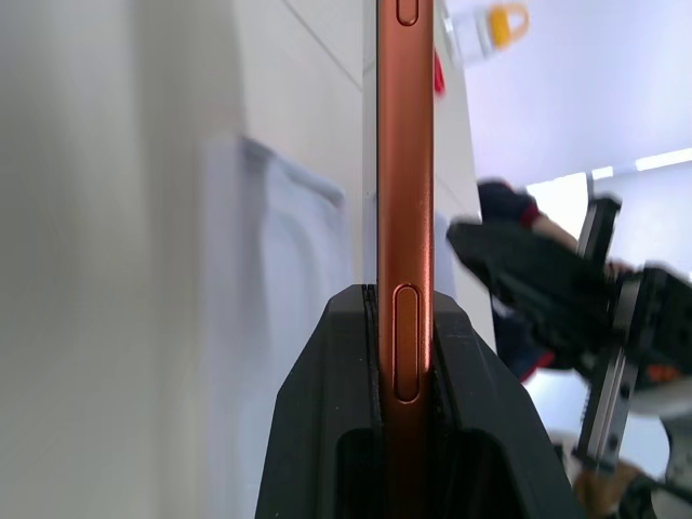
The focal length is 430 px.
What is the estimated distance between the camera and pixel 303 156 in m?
0.269

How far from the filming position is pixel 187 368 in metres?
0.166

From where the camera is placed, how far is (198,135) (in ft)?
0.630

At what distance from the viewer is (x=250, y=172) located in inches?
8.60

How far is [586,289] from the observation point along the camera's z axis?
170 millimetres

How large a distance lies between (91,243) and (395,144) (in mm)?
118

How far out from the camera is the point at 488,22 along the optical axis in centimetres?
67.9

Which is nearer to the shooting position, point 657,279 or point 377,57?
point 377,57

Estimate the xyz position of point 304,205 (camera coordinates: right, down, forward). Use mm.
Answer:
(-25, -33, 259)

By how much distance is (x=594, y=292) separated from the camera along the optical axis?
6.71 inches

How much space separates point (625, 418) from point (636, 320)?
1.51 inches

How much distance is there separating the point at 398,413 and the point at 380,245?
26 mm

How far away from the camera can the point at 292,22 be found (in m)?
0.288

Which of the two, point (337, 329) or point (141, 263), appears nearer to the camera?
point (337, 329)

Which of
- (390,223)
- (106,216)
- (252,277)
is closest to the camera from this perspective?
(390,223)

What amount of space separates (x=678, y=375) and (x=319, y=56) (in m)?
0.290

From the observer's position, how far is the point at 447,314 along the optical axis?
0.079 m

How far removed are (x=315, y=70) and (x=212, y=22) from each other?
0.103 metres

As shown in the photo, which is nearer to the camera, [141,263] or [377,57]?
[377,57]

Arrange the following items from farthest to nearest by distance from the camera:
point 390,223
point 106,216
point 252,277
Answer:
1. point 252,277
2. point 106,216
3. point 390,223

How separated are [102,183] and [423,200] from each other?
128 millimetres

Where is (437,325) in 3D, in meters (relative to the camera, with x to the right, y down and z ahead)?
(0.016, 0.012, 0.075)

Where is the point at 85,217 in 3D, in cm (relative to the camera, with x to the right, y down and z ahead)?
(-8.7, -1.4, 14.1)
